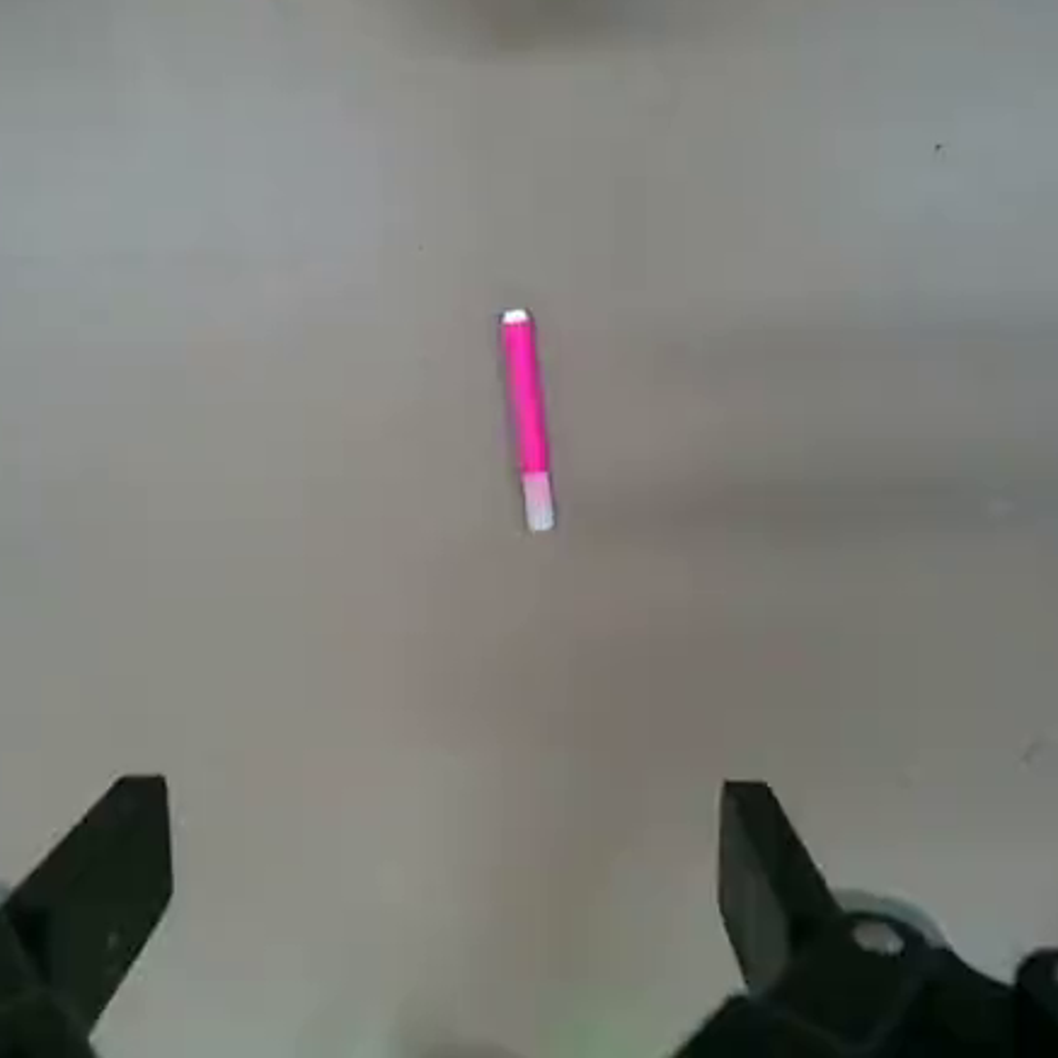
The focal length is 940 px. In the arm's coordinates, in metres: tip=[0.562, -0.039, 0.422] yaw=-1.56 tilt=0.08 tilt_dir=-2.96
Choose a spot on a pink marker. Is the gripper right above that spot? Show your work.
Pink marker: at (526, 393)
Going straight down, the gripper lands at: (488, 429)
Gap right in the image ≈ 0.022 m
Gap up in the image ≈ 0.023 m
Image right, in the arm's axes = (cos(yaw), sin(yaw)) = (cos(-1.56), sin(-1.56)) = (0.011, -1.000)
Image up, in the arm's axes = (-sin(yaw), cos(yaw)) = (1.000, 0.011)
Move = gap right · image right + gap up · image up = 0.022 · (0.011, -1.000) + 0.023 · (1.000, 0.011) = (0.023, -0.022) m
New position = tip + move = (0.562, -0.039) + (0.023, -0.022) = (0.585, -0.061) m
Length of the move = √(0.023² + (-0.022)²) = 0.032 m
Lined up (within 0.02 m)? 0.032 ≥ 0.02, so no
